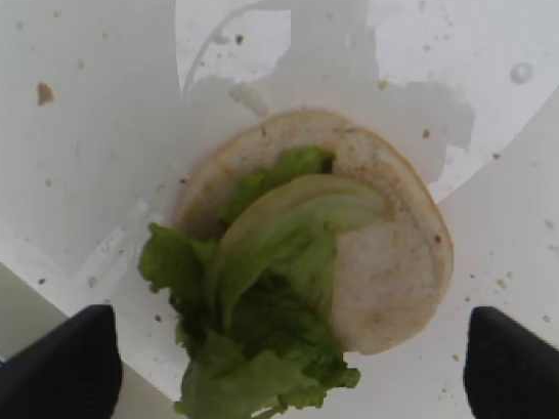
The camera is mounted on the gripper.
Depth to point (23, 81), please. (in centimetres) Roughly is fine.
15
What's the depth of point (425, 70) in this frame in centimetres? Roughly is fine.
14
Check whether the distance from the camera to point (146, 345) exceeds 40 centimetres.
No.
Would point (310, 255) be more than 5.9 centimetres from the camera in this shot?
Yes.
Let me check the distance from point (266, 190) to point (310, 255). (in centimetres) Roughly is fine.
2
What's the camera's distance to point (266, 190) in centimetres? Roughly is fine.
15
